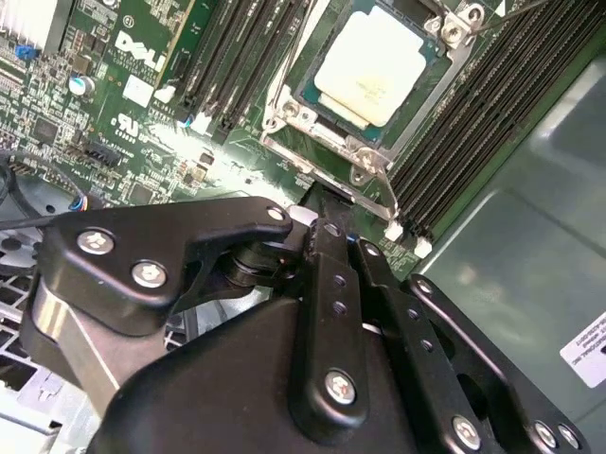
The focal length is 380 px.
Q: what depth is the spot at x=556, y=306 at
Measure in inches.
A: about 5.5 inches
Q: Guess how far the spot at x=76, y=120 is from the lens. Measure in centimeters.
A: about 19.9 centimeters
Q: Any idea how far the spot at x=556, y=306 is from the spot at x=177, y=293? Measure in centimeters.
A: about 13.8 centimeters
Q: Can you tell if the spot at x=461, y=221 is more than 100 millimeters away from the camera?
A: yes
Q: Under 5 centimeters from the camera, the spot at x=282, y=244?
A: no
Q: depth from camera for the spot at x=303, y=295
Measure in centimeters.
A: about 9.3 centimeters
